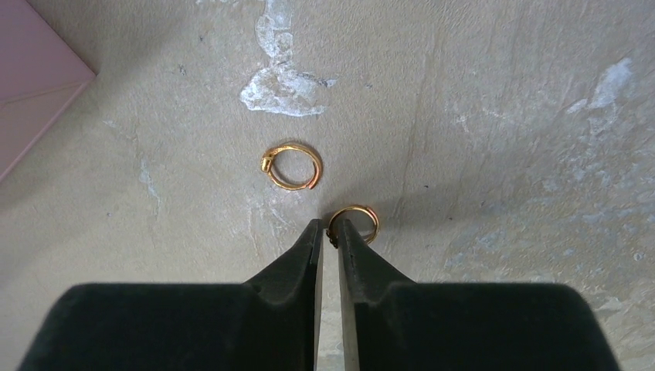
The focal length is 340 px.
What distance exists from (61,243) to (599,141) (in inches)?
10.35

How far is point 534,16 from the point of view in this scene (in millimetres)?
104

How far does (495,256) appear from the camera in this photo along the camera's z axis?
0.149m

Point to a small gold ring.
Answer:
(364,219)

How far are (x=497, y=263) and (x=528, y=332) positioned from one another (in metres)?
0.134

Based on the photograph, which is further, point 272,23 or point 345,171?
point 345,171

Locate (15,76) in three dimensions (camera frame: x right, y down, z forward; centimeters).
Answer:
(-10.4, -3.7, 10.8)

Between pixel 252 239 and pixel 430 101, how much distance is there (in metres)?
0.103

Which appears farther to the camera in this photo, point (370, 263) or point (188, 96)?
point (188, 96)

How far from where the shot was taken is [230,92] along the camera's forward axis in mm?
130

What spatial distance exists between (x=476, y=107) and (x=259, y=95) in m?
0.081

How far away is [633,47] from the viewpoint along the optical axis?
0.104 m

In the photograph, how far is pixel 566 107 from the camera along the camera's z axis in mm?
115

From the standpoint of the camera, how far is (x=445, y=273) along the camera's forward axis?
0.158 meters

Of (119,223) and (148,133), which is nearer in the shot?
(148,133)

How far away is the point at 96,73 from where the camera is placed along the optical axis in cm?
13.4

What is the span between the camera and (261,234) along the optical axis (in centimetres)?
16.3

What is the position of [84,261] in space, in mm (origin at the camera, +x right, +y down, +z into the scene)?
(-145, 41, 193)
